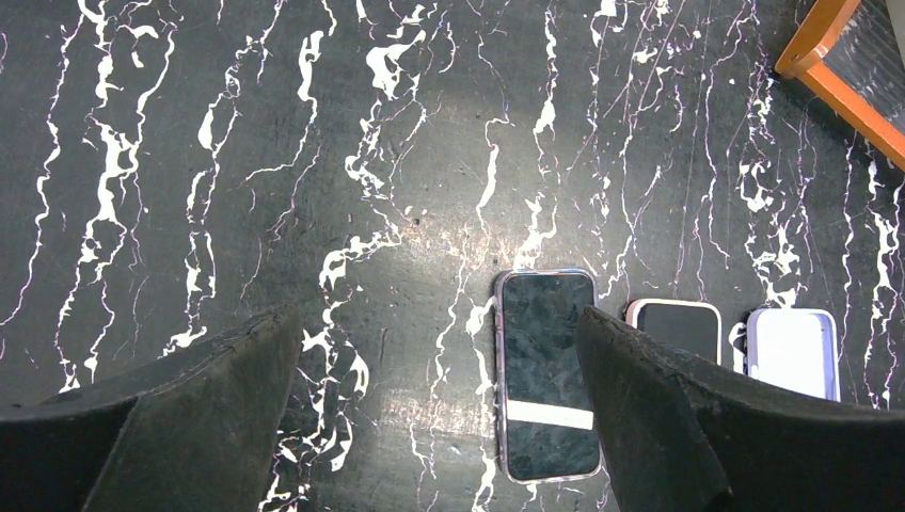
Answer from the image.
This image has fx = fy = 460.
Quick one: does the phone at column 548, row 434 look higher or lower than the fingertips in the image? lower
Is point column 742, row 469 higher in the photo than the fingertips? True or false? false
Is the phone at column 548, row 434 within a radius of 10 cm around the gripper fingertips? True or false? false
